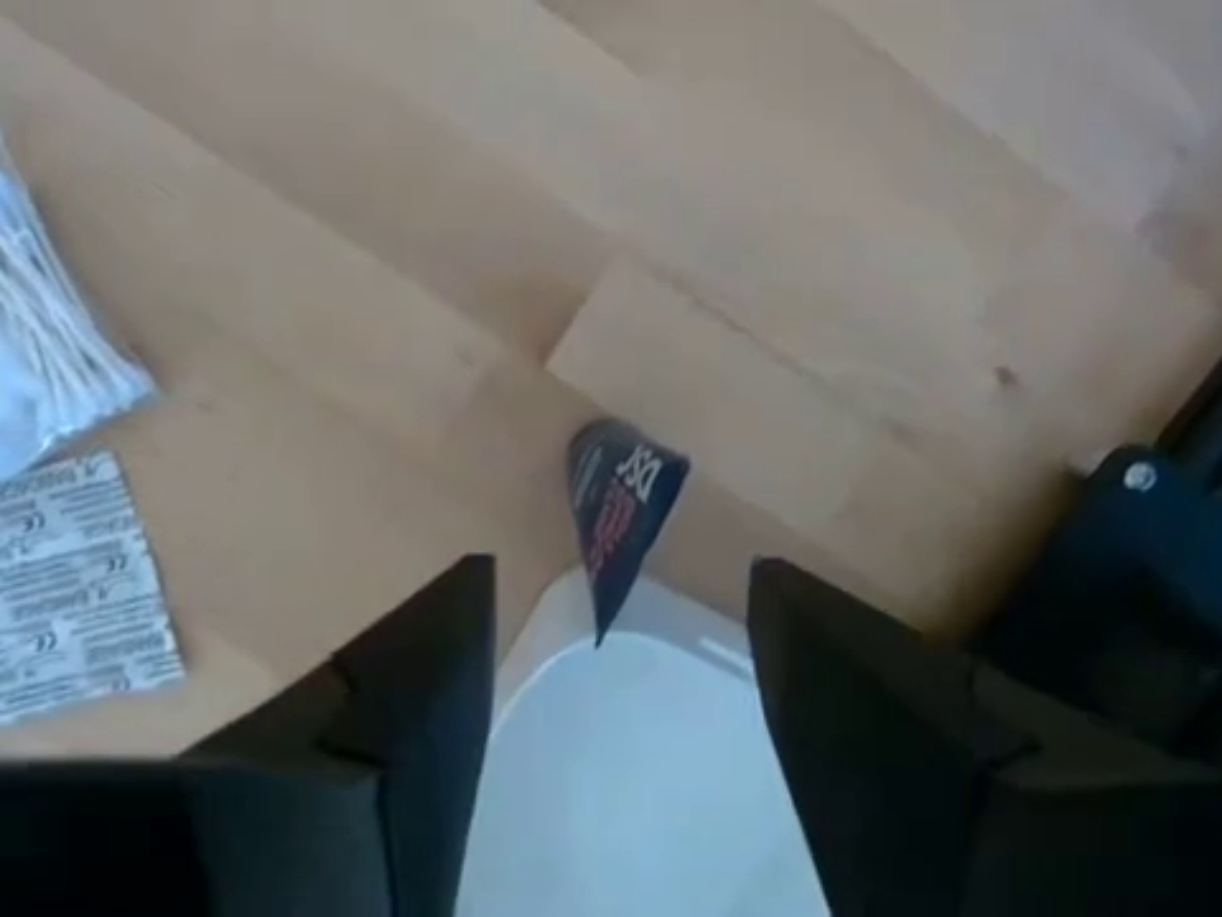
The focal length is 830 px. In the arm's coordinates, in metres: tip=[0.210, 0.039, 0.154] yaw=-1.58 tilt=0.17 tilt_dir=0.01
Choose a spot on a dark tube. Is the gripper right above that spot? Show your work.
Dark tube: pixel (622, 518)
Where the gripper would land: (588, 412)
Gap right in the image ≈ 0.005 m
Gap up in the image ≈ -0.014 m
Image right, in the arm's axes = (cos(yaw), sin(yaw)) = (cos(-1.58), sin(-1.58)) = (-0.009, -1.000)
Image up, in the arm's axes = (-sin(yaw), cos(yaw)) = (1.000, -0.009)
Move = gap right * image right + gap up * image up = 0.005 * (-0.009, -1.000) + (-0.014) * (1.000, -0.009) = (-0.014, -0.005) m
Target = tip + move = (0.210, 0.039) + (-0.014, -0.005) = (0.196, 0.034) m
Length of the move = sqrt((-0.014)^2 + (-0.005)^2) = 0.015 m
Lined up (within 0.02 m)? 0.015 < 0.02, so yes
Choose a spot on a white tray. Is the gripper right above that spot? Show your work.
White tray: pixel (635, 767)
Where the gripper would land: (588, 412)
Gap right in the image ≈ 0.017 m
Gap up in the image ≈ -0.131 m
Image right, in the arm's axes = (cos(yaw), sin(yaw)) = (cos(-1.58), sin(-1.58)) = (-0.009, -1.000)
Image up, in the arm's axes = (-sin(yaw), cos(yaw)) = (1.000, -0.009)
Move = gap right * image right + gap up * image up = 0.017 * (-0.009, -1.000) + (-0.131) * (1.000, -0.009) = (-0.131, -0.016) m
Target = tip + move = (0.210, 0.039) + (-0.131, -0.016) = (0.079, 0.023) m
Length of the move = sqrt((-0.131)^2 + (-0.016)^2) = 0.132 m
Lined up (within 0.02 m)? 0.132 >= 0.02, so no
